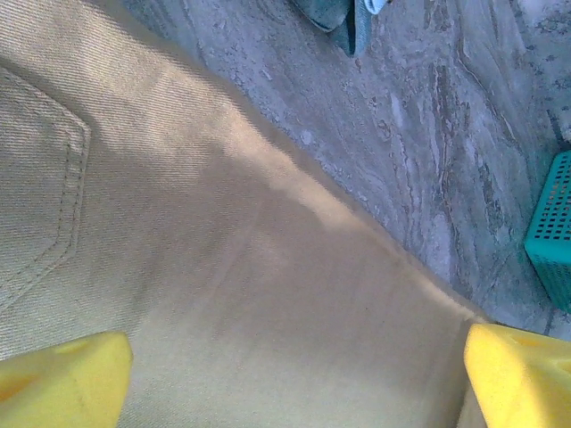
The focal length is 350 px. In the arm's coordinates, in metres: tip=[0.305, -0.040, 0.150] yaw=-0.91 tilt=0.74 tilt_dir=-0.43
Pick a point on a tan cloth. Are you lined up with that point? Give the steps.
Tan cloth: at (167, 220)
Spot straight below the gripper: (148, 254)
Offset right in the image ≈ 0.011 m
Offset up in the image ≈ 0.018 m
Image right, in the arm's axes = (cos(yaw), sin(yaw)) = (cos(-0.91), sin(-0.91)) = (0.614, -0.790)
Image up, in the arm's axes = (-sin(yaw), cos(yaw)) = (0.790, 0.614)
Move = offset right · image right + offset up · image up = 0.011 · (0.614, -0.790) + 0.018 · (0.790, 0.614) = (0.021, 0.002) m
Goal = tip + move = (0.305, -0.040) + (0.021, 0.002) = (0.326, -0.038) m
Distance to move = √(0.021² + 0.002²) = 0.021 m
Lined up (within 0.02 m)? 0.021 ≥ 0.02, so no
